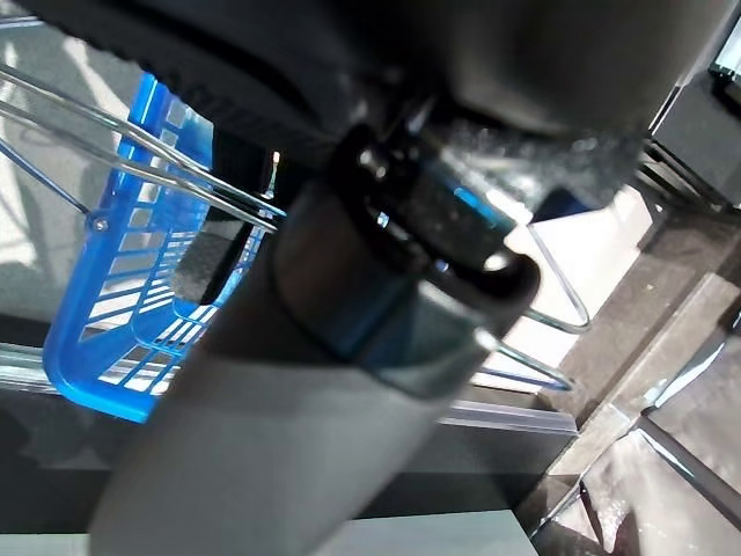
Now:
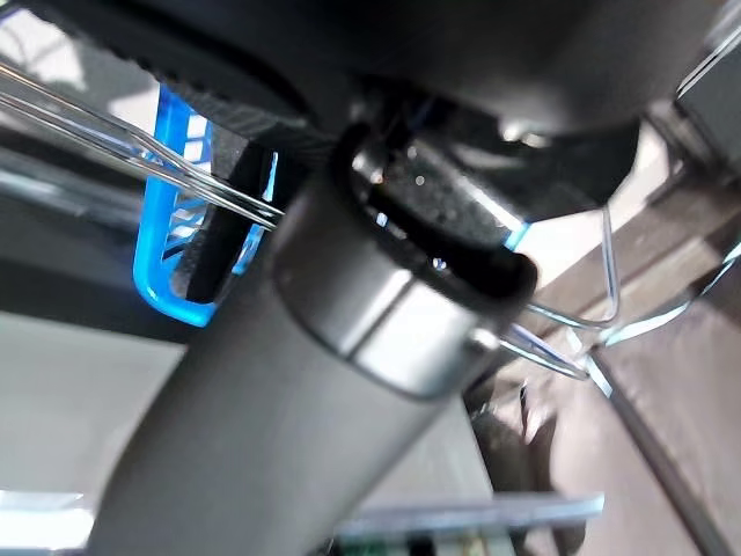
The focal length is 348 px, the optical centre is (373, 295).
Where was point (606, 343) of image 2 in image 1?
[655, 405]
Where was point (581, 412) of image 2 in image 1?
[660, 499]
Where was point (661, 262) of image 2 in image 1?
[682, 306]
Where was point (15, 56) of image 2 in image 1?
out of view
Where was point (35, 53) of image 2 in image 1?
out of view
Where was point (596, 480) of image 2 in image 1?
out of view
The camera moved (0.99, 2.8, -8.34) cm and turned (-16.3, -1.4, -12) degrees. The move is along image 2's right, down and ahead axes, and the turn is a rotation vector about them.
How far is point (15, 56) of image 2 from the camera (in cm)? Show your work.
Match in image 1: out of view, so can't triangulate
Depth ~ 45.7 cm
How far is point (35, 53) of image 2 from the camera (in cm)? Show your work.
Match in image 1: out of view, so can't triangulate
Depth ~ 46.0 cm
